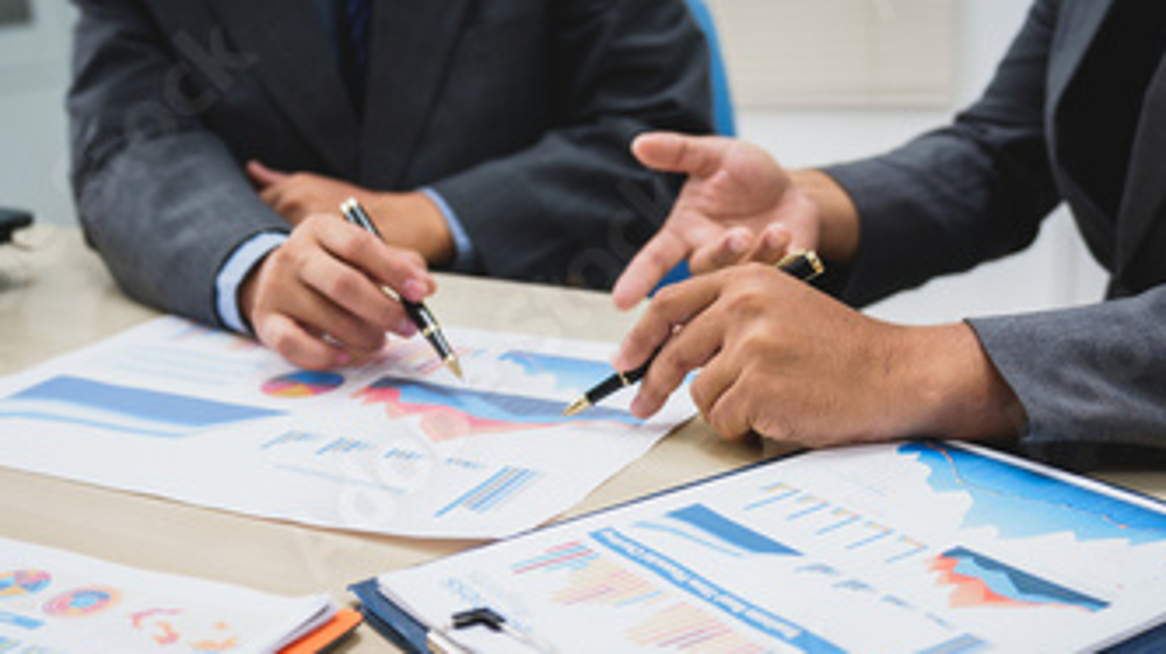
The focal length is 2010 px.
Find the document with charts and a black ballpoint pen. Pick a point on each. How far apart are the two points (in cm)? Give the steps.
Document with charts: at (821, 603), depth ≈ 76.6 cm
Black ballpoint pen: at (639, 372), depth ≈ 99.3 cm
Difference in the image plane ≈ 10.7 cm
Depth difference = 99.3 - 76.6 = 22.7 cm
Total distance = √(difference in the image plane² + depth difference²) = √(10.7² + 22.7²) = 25.1 cm
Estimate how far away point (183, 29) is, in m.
1.46
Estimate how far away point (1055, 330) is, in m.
0.91
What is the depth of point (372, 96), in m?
1.47
